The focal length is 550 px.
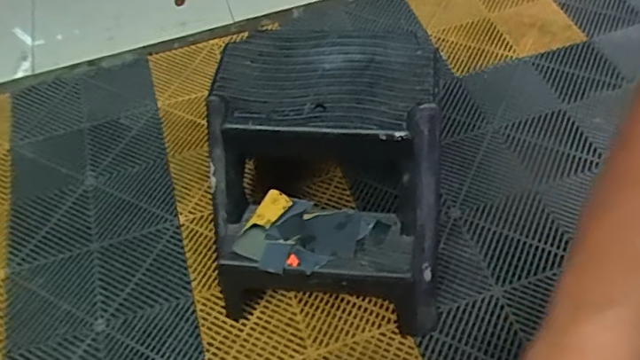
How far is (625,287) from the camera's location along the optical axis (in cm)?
29.6

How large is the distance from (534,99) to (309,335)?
83.2 cm

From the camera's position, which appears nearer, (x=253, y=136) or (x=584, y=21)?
(x=253, y=136)

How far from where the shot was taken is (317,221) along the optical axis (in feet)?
3.299

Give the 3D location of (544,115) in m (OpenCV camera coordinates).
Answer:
(0.564, -0.161, 1.392)

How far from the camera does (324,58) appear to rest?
980 millimetres

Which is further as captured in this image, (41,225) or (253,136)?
(41,225)

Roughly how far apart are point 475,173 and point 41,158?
109.9 centimetres

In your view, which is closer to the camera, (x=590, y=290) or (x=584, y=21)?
(x=590, y=290)

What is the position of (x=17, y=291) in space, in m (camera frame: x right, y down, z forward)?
(-0.665, 0.244, 1.218)

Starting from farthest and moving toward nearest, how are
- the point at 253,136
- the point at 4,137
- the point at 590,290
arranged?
the point at 4,137
the point at 253,136
the point at 590,290

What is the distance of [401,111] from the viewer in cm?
89.8

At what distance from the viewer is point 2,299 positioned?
1211mm

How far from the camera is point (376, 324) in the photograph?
1107mm

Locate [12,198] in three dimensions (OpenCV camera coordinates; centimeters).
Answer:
(-74.2, 4.4, 133.9)

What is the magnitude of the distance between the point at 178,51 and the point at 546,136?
105.1cm

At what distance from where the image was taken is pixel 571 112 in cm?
139.8

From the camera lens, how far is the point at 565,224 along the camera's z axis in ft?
4.040

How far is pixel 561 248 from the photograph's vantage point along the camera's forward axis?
118.7 centimetres

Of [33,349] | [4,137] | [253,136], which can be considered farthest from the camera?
[4,137]

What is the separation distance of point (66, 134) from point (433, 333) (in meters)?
1.073

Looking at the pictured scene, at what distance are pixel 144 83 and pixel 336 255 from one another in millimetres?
891

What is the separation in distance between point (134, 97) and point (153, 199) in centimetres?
35.8
